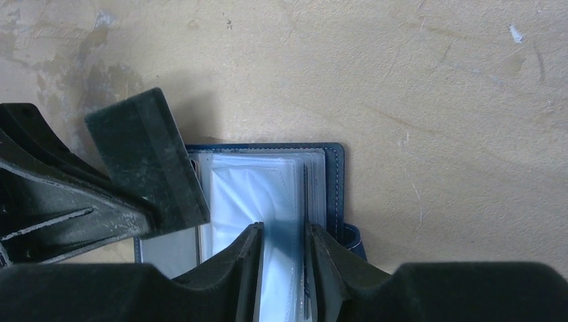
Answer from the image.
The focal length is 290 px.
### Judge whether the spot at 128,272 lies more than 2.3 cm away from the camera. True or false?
true

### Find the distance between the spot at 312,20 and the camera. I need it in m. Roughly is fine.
0.16 m

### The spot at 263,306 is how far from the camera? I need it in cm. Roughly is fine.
15 cm

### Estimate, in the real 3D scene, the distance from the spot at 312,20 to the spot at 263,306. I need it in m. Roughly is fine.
0.16 m

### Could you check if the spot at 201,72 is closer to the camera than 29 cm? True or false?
true

